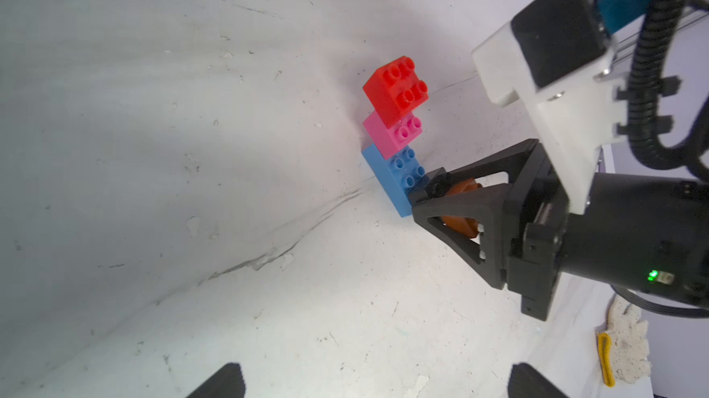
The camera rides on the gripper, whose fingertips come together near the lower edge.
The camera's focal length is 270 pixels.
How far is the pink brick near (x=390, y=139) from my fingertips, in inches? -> The distance separating the pink brick near (x=390, y=139) from the fingertips is 6.1 inches.
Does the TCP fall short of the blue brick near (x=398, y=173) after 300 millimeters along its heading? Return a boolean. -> false
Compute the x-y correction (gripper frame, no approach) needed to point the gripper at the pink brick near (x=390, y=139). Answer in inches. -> Aligning the claw with the pink brick near (x=390, y=139) in gripper coordinates takes 0.3 inches right and 2.0 inches up.
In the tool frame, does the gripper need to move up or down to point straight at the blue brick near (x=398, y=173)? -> To aim directly at the blue brick near (x=398, y=173), the end effector must shift, in its own frame, up.
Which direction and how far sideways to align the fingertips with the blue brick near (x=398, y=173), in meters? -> In the left-right direction, the blue brick near (x=398, y=173) is displaced from the claw by 0.015 meters right.
